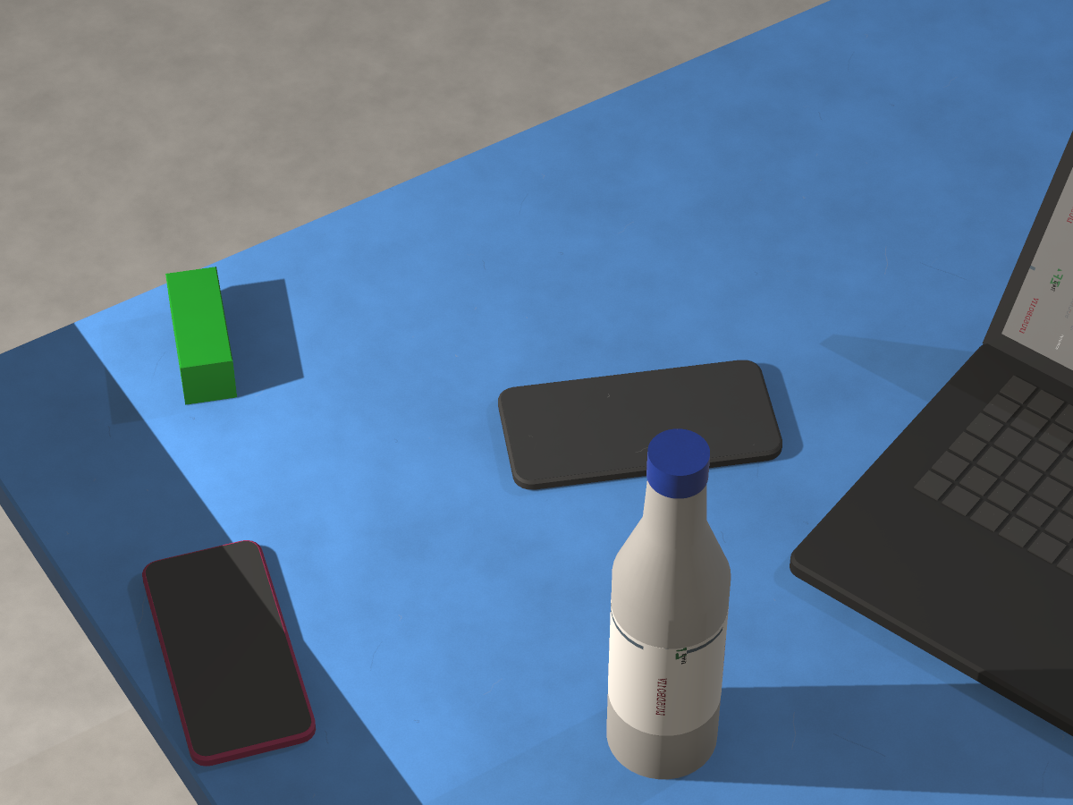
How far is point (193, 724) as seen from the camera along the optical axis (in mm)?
1494

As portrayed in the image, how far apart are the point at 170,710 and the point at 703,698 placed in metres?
0.29

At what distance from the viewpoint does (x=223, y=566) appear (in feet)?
5.14

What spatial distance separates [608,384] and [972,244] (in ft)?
0.87

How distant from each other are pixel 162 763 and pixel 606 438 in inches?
39.68

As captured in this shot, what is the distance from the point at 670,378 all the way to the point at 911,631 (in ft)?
0.76

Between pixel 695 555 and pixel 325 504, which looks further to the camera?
pixel 325 504

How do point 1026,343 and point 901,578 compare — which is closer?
point 901,578

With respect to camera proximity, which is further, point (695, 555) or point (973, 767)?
point (973, 767)

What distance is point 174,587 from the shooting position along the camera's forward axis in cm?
155.8

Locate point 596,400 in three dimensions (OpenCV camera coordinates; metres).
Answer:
(0.036, -0.001, 1.654)

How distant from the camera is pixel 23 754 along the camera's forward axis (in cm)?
252.1

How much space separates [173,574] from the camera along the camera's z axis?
5.130 ft

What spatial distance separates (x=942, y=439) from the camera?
1.63m

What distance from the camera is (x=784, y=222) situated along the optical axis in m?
1.77

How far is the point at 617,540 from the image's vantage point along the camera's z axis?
1.59 m

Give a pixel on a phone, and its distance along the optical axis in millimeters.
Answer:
[228,653], 1527 millimeters

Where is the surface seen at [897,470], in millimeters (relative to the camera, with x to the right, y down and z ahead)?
(210, 39, 1612)
